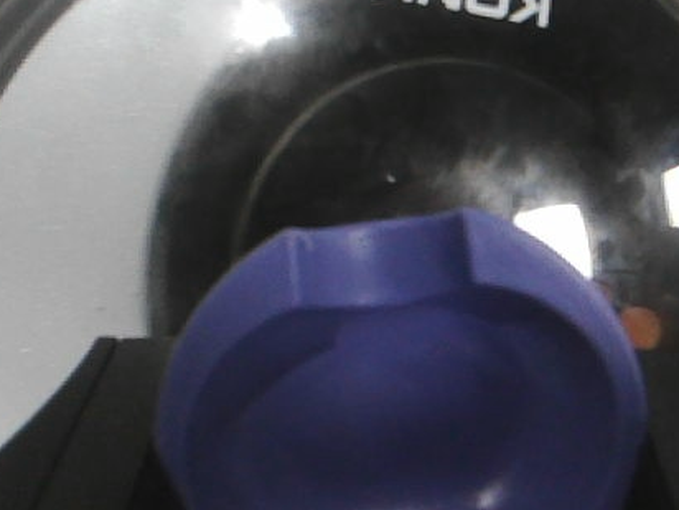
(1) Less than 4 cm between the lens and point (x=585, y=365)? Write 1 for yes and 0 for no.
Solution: 0
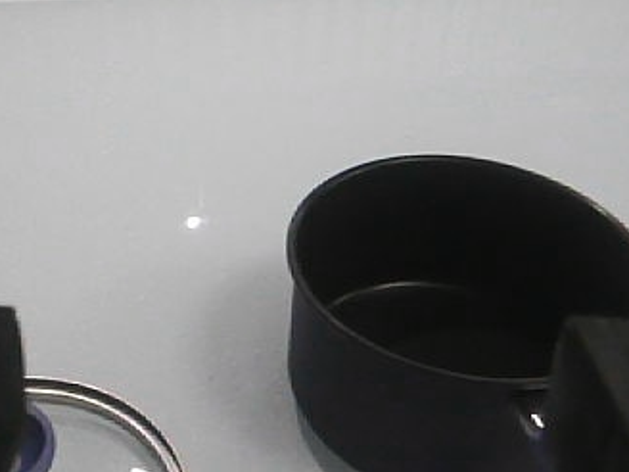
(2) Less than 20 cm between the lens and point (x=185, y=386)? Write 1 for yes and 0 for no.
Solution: 0
